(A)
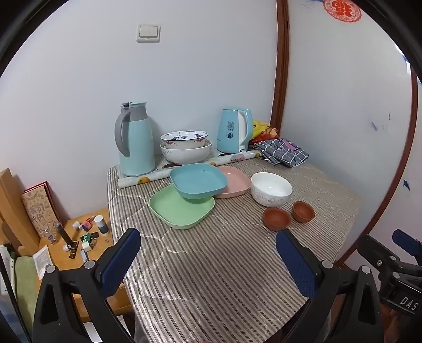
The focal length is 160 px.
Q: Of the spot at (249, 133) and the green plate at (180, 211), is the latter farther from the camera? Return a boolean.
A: False
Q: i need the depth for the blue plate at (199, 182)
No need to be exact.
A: Somewhere near 447mm.
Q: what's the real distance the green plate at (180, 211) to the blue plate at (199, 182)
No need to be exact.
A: ~101mm
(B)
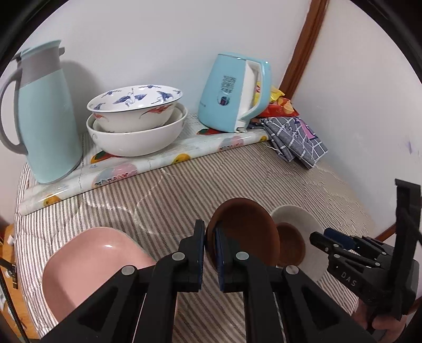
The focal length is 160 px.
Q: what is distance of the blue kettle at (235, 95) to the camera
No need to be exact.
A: Somewhere near 331mm.
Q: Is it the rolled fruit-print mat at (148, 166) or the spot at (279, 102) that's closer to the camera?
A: The rolled fruit-print mat at (148, 166) is closer.
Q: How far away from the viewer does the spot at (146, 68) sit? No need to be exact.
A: I'd say 285mm.
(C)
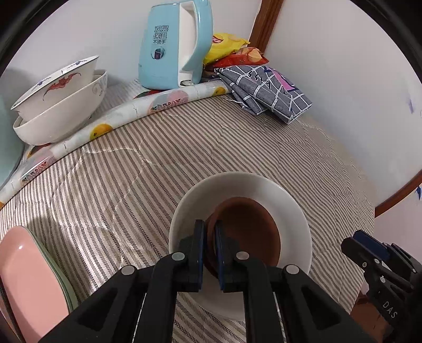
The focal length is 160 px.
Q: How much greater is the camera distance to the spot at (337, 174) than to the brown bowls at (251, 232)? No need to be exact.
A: That's about 152mm.
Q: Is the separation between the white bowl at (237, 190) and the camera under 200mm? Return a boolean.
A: True
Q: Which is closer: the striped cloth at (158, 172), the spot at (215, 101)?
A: Looks like the striped cloth at (158, 172).
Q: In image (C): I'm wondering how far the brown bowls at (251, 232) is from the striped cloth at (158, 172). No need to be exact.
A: Somewhere around 130mm.
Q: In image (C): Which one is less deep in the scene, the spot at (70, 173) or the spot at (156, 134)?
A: That would be the spot at (70, 173).
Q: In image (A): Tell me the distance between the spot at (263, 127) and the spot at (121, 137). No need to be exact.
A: About 686mm apart.
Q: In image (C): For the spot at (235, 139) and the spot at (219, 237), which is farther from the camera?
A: I'd go with the spot at (235, 139).
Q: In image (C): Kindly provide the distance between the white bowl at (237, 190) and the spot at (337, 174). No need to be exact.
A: Around 301mm, point to point.
